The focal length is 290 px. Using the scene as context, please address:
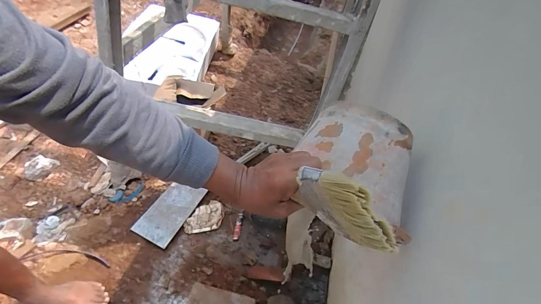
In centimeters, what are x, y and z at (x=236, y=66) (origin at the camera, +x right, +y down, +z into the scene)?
(-22.8, -56.5, 192.2)

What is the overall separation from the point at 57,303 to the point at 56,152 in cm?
71.3

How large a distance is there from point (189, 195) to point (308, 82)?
1.09 meters

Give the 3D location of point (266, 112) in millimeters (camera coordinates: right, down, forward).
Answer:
(-25, -224, 1671)

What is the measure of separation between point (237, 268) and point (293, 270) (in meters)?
0.20

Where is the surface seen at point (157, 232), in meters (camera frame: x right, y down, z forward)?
(-0.412, 0.295, 1.061)

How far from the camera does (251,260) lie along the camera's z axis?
1063 mm

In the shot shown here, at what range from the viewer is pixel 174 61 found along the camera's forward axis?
180.2 centimetres

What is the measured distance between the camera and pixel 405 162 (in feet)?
1.39

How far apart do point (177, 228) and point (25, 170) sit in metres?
0.67

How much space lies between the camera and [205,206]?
116.8cm

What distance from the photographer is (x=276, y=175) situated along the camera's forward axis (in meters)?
0.35

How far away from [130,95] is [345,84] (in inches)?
26.41

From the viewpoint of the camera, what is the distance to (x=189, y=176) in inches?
13.81

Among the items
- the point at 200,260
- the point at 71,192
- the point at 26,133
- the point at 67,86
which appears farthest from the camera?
the point at 26,133

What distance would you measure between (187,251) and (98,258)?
28.3 cm

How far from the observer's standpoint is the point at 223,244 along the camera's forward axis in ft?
3.60

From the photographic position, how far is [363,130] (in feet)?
1.36

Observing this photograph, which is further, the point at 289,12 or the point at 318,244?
the point at 318,244

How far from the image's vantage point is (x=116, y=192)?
1132 millimetres

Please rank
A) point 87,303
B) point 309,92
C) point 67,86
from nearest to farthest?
point 67,86 → point 87,303 → point 309,92

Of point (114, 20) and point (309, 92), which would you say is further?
point (309, 92)
